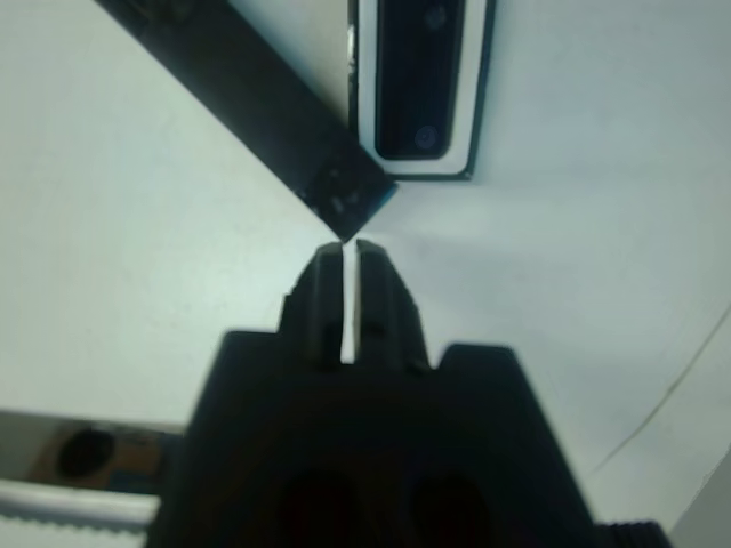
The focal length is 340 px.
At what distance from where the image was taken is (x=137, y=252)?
192mm

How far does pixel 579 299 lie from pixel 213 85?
0.668 feet

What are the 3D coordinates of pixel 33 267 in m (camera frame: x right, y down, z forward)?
(-0.192, -0.005, 0.202)

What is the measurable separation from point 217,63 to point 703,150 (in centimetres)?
21.3

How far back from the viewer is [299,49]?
0.476ft

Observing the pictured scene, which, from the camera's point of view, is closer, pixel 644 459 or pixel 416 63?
pixel 416 63

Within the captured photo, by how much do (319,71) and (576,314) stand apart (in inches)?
7.03

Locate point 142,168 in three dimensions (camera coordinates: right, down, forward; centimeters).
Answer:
(-10.5, -5.5, 17.2)

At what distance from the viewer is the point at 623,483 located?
0.23 m

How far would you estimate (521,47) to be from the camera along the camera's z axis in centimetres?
13.6

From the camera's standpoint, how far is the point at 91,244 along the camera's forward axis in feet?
0.63

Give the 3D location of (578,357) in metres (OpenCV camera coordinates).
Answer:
(0.131, 0.047, 0.192)

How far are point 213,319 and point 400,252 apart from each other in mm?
120

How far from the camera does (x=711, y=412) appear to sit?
19.7 centimetres

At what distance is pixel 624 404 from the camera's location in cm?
20.1

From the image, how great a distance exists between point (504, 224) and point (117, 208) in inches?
7.99

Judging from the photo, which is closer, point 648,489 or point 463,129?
point 463,129

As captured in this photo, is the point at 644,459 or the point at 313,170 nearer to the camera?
the point at 313,170

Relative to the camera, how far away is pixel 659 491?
22.6 centimetres

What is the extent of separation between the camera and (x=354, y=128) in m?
0.15

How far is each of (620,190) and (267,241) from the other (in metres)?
0.17
